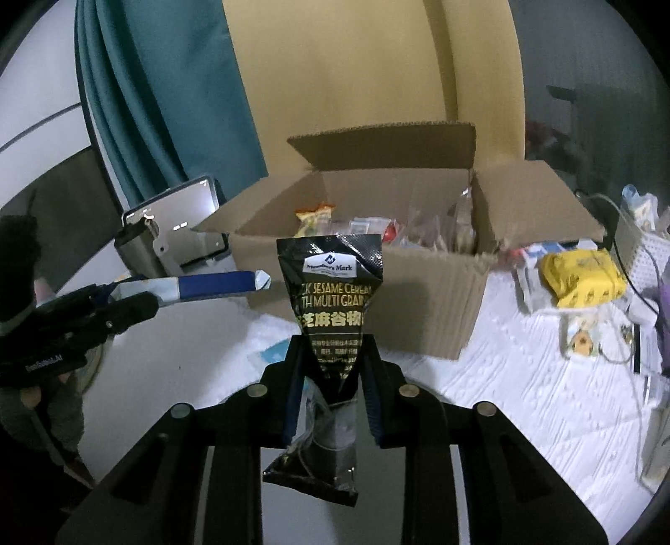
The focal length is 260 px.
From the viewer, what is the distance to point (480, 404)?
0.065 m

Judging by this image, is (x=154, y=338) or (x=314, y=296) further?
(x=154, y=338)

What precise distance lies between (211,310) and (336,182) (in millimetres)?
303

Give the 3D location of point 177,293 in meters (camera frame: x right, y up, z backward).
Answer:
(-0.105, -0.013, -0.154)

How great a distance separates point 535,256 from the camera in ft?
0.959

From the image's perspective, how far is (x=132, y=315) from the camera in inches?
5.04

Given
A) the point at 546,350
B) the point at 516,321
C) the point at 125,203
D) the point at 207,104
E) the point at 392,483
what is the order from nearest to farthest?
1. the point at 392,483
2. the point at 546,350
3. the point at 516,321
4. the point at 207,104
5. the point at 125,203

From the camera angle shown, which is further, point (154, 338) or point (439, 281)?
point (154, 338)

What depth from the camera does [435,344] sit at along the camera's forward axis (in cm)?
22.9

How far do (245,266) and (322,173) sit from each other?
0.793ft

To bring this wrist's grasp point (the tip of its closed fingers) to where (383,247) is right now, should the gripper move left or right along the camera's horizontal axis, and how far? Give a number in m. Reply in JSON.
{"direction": "right", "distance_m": 0.040}

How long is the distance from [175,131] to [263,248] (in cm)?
40.0

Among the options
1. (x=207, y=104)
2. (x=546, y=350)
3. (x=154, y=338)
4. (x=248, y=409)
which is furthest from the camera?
(x=207, y=104)

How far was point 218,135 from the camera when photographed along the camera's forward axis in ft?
1.434

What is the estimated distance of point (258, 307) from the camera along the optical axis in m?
0.323

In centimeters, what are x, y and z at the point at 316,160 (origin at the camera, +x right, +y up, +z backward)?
(-2.4, 18.7, -39.6)

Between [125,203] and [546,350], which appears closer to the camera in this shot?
[546,350]

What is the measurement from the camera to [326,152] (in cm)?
36.6

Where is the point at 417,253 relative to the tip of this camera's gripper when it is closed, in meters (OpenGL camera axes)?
(0.065, 0.053, -0.062)

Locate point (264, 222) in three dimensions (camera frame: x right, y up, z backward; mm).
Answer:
(-89, 69, -334)

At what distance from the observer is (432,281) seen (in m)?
0.196

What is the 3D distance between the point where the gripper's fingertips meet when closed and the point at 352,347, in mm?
28

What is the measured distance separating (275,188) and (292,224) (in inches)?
2.66

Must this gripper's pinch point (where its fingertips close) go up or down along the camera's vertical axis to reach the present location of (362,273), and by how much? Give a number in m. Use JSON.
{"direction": "up", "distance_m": 0.037}

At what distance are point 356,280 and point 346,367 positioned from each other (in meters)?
0.040

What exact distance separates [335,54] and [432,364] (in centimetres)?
42.6

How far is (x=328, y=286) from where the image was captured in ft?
0.373
